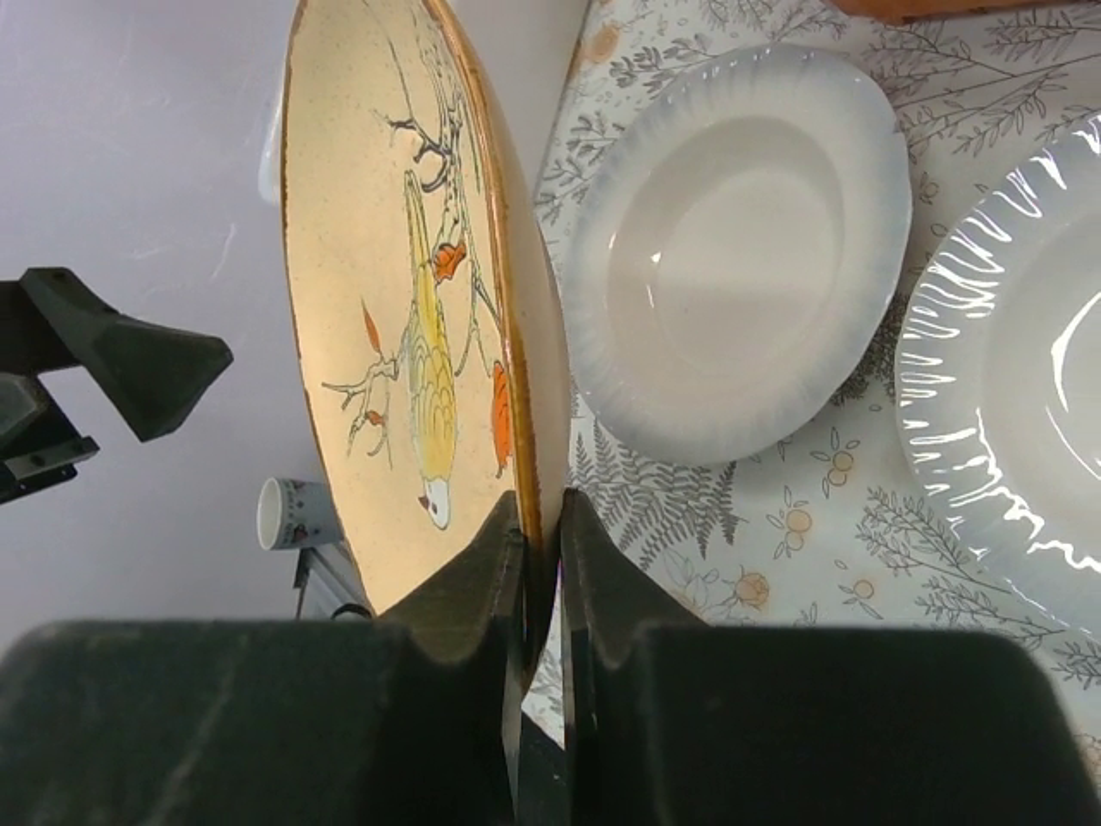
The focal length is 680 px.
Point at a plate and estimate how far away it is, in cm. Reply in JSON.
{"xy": [731, 274], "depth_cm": 36.0}
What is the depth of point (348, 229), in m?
0.220
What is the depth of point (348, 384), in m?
0.252
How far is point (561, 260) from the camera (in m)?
0.485
